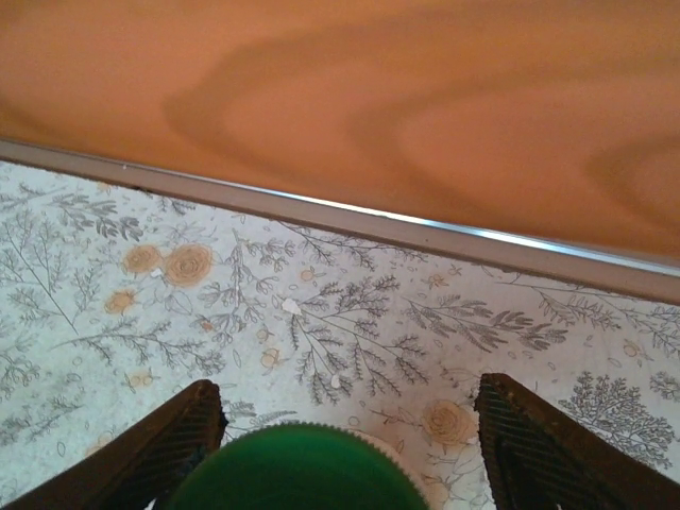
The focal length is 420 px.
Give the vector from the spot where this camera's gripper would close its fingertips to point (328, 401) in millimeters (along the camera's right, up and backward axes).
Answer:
(-10, -57, -163)

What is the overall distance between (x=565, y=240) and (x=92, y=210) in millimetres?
403

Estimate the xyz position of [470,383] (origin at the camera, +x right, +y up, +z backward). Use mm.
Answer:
(81, -78, -260)

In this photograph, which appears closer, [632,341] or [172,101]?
[632,341]

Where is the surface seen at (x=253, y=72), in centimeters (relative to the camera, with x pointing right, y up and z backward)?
(-6.4, 13.5, -29.8)

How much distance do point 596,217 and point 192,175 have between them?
349 mm

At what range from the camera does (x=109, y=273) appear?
1.066 ft

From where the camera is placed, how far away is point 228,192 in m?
0.37

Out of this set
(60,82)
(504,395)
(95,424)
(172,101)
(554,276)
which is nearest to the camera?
(504,395)

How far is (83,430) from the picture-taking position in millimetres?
257

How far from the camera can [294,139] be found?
0.34 metres

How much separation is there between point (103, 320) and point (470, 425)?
0.26 meters

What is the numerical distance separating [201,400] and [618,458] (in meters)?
0.07

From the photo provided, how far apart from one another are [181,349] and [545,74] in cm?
28.9

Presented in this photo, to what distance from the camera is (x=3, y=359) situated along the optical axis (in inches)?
11.35

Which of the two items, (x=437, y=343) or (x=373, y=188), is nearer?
(x=437, y=343)

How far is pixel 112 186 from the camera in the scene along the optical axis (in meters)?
0.38

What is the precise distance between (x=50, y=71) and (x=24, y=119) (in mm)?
100

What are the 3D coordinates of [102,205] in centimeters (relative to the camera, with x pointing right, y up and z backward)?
(-21.4, 4.8, -36.7)

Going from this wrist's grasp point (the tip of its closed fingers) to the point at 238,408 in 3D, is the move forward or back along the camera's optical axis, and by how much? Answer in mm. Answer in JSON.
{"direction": "forward", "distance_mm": 164}

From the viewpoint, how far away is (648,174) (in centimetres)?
26.7

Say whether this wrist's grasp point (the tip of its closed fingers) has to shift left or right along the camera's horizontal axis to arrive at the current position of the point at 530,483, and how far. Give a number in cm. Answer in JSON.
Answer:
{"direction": "right", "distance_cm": 3.4}

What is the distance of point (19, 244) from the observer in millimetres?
347

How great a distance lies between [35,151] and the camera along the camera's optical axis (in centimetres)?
42.6

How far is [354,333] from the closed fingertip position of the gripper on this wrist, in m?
0.19

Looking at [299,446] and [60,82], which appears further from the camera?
[60,82]

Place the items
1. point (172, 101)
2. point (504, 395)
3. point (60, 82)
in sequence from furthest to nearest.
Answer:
point (60, 82), point (172, 101), point (504, 395)
